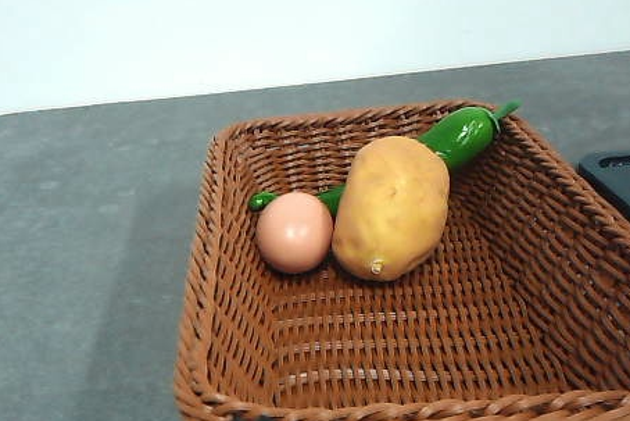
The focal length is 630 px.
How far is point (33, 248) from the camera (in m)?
0.44
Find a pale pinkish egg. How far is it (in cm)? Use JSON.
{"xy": [294, 232], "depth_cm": 33.7}
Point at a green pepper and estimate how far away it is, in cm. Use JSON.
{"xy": [461, 135], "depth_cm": 38.9}
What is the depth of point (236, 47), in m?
0.69
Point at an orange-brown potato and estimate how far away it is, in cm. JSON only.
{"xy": [392, 206], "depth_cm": 31.1}
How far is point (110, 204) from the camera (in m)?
0.49
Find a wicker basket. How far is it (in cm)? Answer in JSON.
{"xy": [240, 353], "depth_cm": 27.1}
